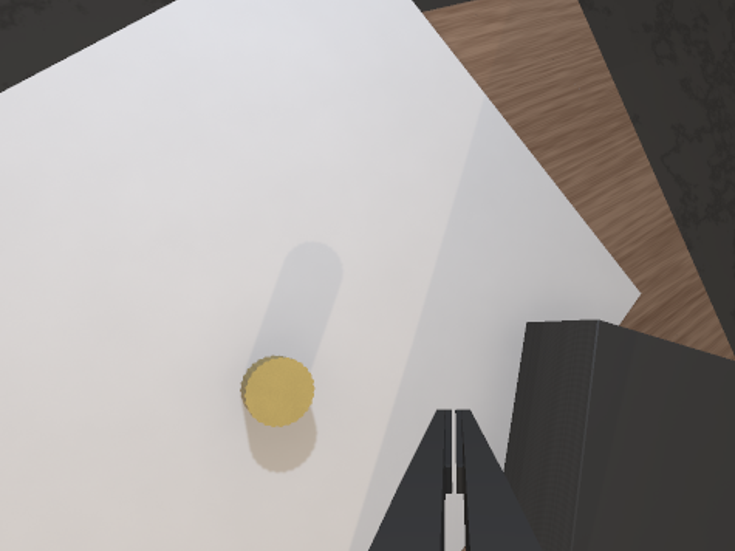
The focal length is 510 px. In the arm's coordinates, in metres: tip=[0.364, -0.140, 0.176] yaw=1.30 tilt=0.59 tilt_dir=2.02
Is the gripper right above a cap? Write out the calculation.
Cap: at (277, 390)
Where the gripper would land: (321, 377)
Gap right in the image ≈ -0.027 m
Gap up in the image ≈ -0.003 m
Image right, in the arm's axes = (cos(yaw), sin(yaw)) = (cos(1.30), sin(1.30)) = (0.267, 0.964)
Image up, in the arm's axes = (-sin(yaw), cos(yaw)) = (-0.964, 0.267)
Move = gap right * image right + gap up * image up = -0.027 * (0.267, 0.964) + (-0.003) * (-0.964, 0.267) = (-0.004, -0.027) m
Goal = tip + move = (0.364, -0.140) + (-0.004, -0.027) = (0.360, -0.167) m
Length of the move = sqrt((-0.004)^2 + (-0.027)^2) = 0.027 m
Lined up (within 0.02 m)? 0.027 >= 0.02, so no
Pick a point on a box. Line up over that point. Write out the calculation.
Box: at (650, 480)
Where the gripper would land: (321, 377)
Gap right in the image ≈ 0.167 m
Gap up in the image ≈ -0.056 m
Image right, in the arm's axes = (cos(yaw), sin(yaw)) = (cos(1.30), sin(1.30)) = (0.267, 0.964)
Image up, in the arm's axes = (-sin(yaw), cos(yaw)) = (-0.964, 0.267)
Move = gap right * image right + gap up * image up = 0.167 * (0.267, 0.964) + (-0.056) * (-0.964, 0.267) = (0.099, 0.146) m
Goal = tip + move = (0.364, -0.140) + (0.099, 0.146) = (0.463, 0.006) m
Length of the move = sqrt(0.099^2 + 0.146^2) = 0.176 m
Lined up before moving (within 0.02 m)? 0.176 >= 0.02, so no
